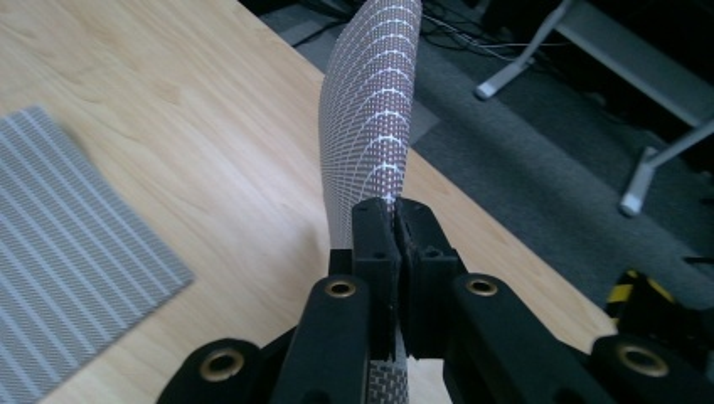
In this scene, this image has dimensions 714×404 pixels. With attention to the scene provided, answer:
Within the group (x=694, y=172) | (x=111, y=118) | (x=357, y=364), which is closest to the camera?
(x=357, y=364)

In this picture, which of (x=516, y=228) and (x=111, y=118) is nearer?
(x=111, y=118)

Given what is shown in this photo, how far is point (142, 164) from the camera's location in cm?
37.0

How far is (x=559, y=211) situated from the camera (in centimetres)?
143.5

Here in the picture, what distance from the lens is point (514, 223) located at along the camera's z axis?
1346 mm

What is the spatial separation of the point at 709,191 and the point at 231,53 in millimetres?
2275

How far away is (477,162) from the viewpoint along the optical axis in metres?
1.450

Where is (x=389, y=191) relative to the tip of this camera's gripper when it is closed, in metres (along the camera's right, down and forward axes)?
(0.003, -0.010, 0.016)

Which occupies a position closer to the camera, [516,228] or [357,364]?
[357,364]

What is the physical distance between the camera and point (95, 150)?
1.192ft

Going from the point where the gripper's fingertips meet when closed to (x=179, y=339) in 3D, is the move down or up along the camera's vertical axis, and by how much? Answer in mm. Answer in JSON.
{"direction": "down", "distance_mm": 108}

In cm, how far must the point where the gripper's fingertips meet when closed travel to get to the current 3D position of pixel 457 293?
4.5

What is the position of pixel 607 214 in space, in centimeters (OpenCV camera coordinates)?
(103.0, 5.3, 149.4)

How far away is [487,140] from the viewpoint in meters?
1.527

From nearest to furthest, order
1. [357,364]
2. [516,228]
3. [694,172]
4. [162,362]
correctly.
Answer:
1. [357,364]
2. [162,362]
3. [516,228]
4. [694,172]

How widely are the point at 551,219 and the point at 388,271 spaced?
1.515 m

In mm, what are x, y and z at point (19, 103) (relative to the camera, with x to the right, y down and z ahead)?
(-341, -99, 368)

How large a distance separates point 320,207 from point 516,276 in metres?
0.236

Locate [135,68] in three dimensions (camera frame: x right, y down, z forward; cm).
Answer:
(-25.8, -15.6, 42.5)

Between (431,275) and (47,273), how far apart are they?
35.3cm

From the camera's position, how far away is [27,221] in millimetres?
315

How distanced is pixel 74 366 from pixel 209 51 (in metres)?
0.372

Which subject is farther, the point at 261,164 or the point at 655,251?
the point at 655,251

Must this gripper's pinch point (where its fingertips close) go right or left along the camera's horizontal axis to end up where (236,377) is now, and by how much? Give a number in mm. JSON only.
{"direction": "left", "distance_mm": 27}

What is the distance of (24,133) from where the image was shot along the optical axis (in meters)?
0.336

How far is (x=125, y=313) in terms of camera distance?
30.0 cm

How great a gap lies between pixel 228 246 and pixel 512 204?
1.261m
